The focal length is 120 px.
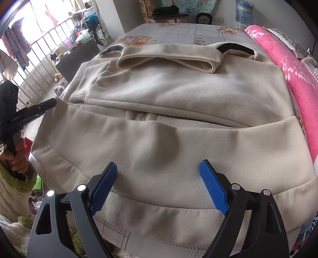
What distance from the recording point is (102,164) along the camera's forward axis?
127 millimetres

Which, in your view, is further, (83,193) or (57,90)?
(57,90)

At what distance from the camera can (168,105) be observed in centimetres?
14.4

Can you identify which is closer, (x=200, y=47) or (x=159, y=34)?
(x=200, y=47)

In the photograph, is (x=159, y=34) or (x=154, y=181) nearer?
(x=154, y=181)

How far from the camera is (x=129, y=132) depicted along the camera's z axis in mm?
141

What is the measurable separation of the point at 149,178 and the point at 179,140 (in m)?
0.051

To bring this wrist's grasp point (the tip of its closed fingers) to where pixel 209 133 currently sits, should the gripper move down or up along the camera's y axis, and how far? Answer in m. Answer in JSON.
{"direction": "up", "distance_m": 0.034}

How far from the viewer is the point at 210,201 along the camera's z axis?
96mm

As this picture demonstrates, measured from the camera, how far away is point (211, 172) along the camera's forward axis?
8.9 cm

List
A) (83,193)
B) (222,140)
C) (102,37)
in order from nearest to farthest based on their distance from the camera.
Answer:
(83,193), (222,140), (102,37)

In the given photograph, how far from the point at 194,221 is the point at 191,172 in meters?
0.049

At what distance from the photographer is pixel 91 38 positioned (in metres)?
0.961

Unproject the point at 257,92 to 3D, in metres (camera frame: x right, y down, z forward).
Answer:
(0.148, -0.057, 0.129)

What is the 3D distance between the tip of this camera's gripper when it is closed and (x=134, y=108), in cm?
7.8

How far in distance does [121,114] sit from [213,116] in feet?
0.385

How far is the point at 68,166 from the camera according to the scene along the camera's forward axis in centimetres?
13.1

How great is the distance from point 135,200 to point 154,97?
4.69 inches

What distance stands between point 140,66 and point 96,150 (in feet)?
0.582

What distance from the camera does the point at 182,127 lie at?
0.133 metres

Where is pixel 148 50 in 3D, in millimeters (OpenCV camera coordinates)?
(-17, -153, 195)

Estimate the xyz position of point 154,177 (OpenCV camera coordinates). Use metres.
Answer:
(-0.003, 0.044, 0.114)

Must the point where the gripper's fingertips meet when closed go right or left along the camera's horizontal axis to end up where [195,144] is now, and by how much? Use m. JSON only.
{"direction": "right", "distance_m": 0.039}

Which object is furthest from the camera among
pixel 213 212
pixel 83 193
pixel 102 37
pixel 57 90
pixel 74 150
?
pixel 102 37

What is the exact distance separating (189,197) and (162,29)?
564mm

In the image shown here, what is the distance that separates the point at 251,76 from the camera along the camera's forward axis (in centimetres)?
15.0

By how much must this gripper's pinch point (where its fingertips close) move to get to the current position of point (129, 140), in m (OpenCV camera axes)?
(-0.032, -0.026, 0.008)
